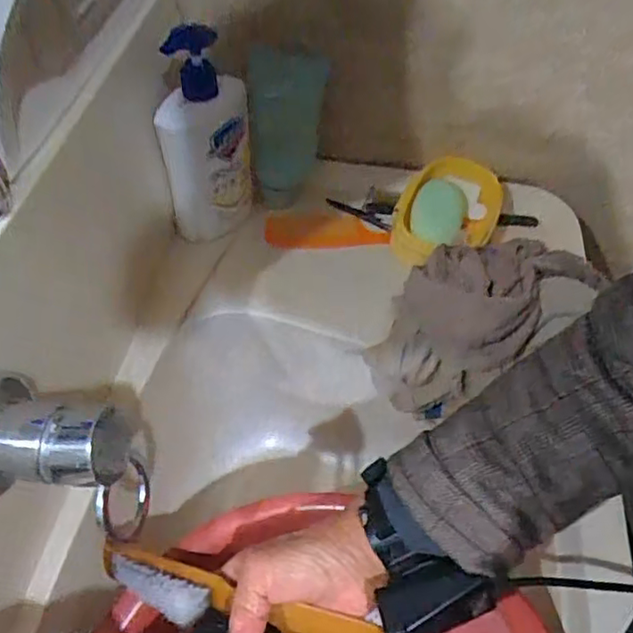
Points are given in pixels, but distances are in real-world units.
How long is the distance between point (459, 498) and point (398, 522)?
0.133 ft

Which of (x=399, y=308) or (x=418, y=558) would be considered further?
(x=399, y=308)

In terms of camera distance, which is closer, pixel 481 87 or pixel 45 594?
pixel 45 594

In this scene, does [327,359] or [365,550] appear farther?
[327,359]

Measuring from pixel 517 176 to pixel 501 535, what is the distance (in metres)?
0.426

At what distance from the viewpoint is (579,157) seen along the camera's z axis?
64.8 cm

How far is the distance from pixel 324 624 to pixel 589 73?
1.725 ft

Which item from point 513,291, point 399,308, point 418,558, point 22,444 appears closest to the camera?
point 22,444

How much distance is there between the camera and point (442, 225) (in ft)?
2.047

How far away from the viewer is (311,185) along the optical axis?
651 mm

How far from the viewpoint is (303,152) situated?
0.640m

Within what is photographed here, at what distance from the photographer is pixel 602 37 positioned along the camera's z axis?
552mm

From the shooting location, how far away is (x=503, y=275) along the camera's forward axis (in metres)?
0.505

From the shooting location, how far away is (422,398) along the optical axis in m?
0.541

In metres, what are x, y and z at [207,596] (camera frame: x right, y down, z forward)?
(-0.074, 0.189, 0.420)

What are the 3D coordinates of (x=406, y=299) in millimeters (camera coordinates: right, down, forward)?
(80, -15, 554)

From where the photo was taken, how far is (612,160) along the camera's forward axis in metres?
0.640

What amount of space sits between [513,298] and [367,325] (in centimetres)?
17.7

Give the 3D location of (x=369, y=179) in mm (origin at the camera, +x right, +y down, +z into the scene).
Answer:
(57, -145, 667)

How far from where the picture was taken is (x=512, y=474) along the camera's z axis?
1.189 ft

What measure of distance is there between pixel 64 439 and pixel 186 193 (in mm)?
291

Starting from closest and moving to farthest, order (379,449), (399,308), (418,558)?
(418,558), (399,308), (379,449)

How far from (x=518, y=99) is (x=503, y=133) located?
3.8 centimetres
